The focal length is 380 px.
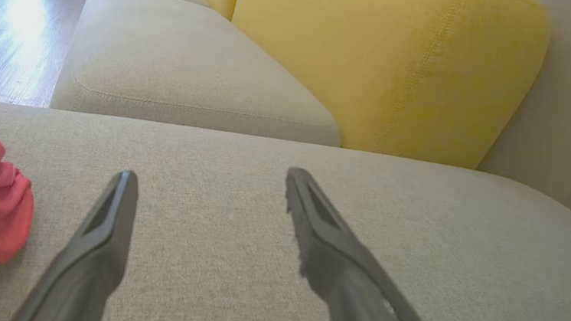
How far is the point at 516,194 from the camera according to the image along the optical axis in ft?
2.174

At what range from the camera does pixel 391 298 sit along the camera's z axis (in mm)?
72

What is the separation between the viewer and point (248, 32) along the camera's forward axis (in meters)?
1.429

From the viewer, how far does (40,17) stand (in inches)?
74.24

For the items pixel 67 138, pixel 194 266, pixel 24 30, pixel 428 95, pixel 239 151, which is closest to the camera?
pixel 194 266

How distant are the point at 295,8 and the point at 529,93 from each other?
61.8cm

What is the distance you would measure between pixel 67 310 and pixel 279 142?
0.460 meters

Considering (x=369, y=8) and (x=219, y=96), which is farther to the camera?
(x=369, y=8)

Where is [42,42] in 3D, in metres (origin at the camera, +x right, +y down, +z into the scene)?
(-1.127, -0.556, 1.548)

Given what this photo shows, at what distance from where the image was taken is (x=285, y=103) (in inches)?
29.61

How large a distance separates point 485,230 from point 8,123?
536 mm

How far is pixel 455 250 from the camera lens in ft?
1.332

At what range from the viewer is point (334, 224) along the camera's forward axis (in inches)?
3.46

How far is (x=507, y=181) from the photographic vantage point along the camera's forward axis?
2.455 feet

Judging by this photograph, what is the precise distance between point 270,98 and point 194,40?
296mm

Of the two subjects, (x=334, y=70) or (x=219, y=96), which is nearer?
(x=219, y=96)

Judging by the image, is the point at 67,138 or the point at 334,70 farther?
the point at 334,70

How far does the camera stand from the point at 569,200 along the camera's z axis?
820 millimetres

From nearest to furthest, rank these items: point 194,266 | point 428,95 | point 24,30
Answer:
point 194,266, point 428,95, point 24,30

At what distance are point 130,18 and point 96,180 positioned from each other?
0.775 meters

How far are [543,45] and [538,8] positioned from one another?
71 mm

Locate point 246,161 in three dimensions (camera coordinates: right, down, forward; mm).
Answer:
(-45, 1, 423)

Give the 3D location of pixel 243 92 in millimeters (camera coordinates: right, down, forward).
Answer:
(-80, -132, 720)
